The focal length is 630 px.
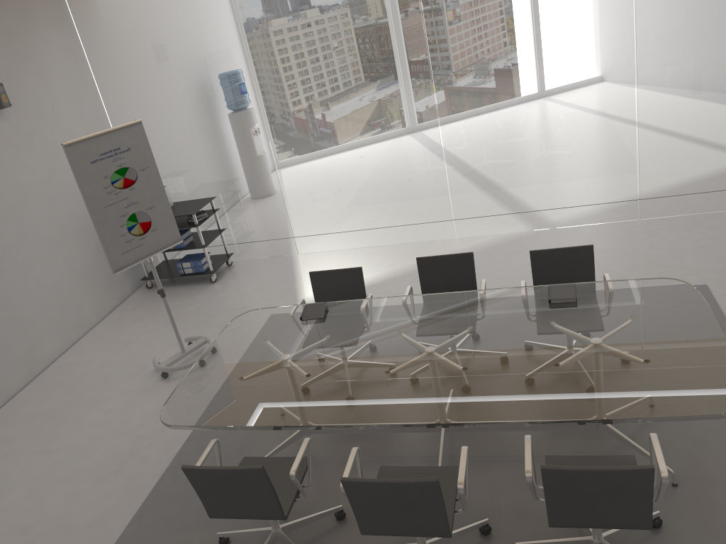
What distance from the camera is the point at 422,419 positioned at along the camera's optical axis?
3050 mm

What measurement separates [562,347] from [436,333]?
74 centimetres

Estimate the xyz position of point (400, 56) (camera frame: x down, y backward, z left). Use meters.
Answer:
(-2.14, -6.23, -0.38)

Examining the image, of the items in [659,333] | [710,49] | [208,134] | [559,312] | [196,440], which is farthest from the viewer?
[208,134]

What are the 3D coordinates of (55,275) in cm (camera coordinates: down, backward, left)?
(3, -627, 306)

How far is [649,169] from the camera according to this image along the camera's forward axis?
6.19m

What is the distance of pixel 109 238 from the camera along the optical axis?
4888 mm

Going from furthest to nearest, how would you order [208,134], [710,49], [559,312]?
[208,134]
[710,49]
[559,312]

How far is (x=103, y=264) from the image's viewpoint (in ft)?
22.8

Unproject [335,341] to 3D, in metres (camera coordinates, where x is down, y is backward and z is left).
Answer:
(0.43, -3.92, 0.17)

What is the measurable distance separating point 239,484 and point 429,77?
181 inches

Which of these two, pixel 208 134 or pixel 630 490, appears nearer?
pixel 630 490

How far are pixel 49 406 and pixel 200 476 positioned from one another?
10.1ft

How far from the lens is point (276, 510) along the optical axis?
300 centimetres

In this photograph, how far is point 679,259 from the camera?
550 centimetres

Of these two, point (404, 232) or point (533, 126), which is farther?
point (404, 232)

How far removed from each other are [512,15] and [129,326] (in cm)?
488

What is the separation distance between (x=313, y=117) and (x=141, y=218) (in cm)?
239

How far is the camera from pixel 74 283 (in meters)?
6.50

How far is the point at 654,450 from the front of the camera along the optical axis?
2.67 m

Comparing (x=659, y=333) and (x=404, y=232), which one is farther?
(x=404, y=232)

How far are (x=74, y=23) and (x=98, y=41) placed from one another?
31 centimetres

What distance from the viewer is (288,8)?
20.5ft
